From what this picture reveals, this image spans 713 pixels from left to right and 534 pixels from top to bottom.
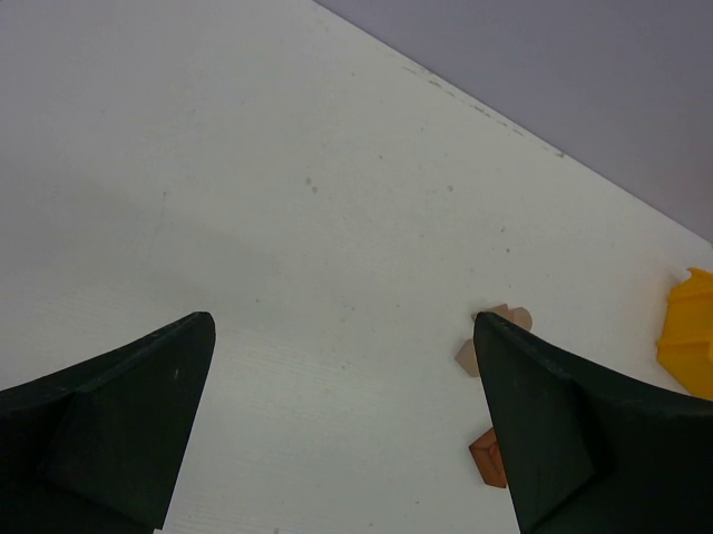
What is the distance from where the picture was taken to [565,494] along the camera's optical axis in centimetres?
8.4

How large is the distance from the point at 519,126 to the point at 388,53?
0.724 feet

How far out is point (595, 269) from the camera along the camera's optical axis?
0.618 metres

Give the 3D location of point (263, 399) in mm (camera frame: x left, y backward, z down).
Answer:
(85, -368, 110)

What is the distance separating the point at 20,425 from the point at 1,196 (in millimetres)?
352

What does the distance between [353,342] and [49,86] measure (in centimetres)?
34.4

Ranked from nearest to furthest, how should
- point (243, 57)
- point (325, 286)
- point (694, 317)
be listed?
1. point (325, 286)
2. point (243, 57)
3. point (694, 317)

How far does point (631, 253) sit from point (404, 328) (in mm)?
439

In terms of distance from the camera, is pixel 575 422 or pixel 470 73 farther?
pixel 470 73

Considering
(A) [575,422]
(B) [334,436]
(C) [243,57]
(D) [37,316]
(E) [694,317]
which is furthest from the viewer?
(E) [694,317]

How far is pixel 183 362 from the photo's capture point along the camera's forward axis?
0.119 m

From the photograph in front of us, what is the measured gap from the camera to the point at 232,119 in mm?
427

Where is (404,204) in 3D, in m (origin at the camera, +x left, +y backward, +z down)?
(-0.047, -0.495, -0.076)

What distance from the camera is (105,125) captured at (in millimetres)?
372

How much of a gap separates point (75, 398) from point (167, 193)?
1.110 feet

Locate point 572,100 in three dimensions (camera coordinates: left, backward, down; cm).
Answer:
(-27.6, -56.9, -22.5)

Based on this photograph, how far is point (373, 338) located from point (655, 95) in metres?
0.469

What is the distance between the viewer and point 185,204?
15.10 inches

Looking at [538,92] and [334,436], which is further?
[538,92]

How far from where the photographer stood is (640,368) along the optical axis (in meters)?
0.604

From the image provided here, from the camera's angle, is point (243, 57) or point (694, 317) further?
point (694, 317)

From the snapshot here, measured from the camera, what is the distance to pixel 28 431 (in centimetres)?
6.5

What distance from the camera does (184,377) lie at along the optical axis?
120 mm
